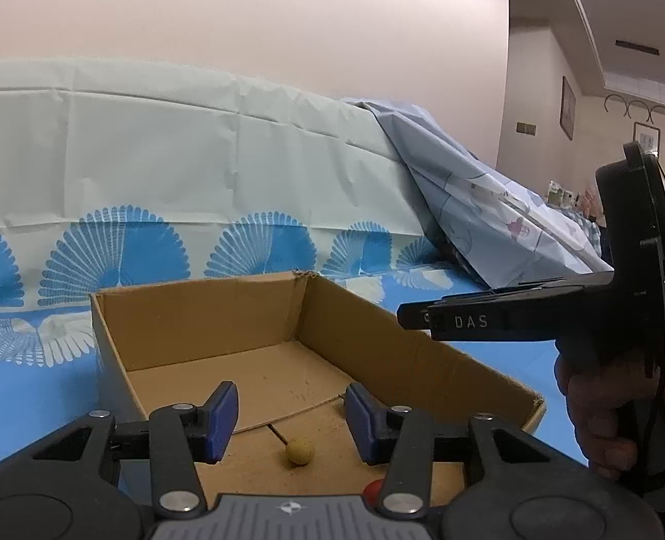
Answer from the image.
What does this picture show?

A gripper faces an open cardboard box holding a small round yellowish-brown item with a stem and part of something red, while a hand holds a black device marked DAS at the right, with patterned cloth behind.

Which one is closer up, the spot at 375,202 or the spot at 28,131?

It's the spot at 28,131.

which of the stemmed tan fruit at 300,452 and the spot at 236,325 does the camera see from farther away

The more distant is the spot at 236,325.

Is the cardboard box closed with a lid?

No, it's open.

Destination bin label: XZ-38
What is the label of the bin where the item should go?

XZ-38

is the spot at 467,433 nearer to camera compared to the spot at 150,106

yes

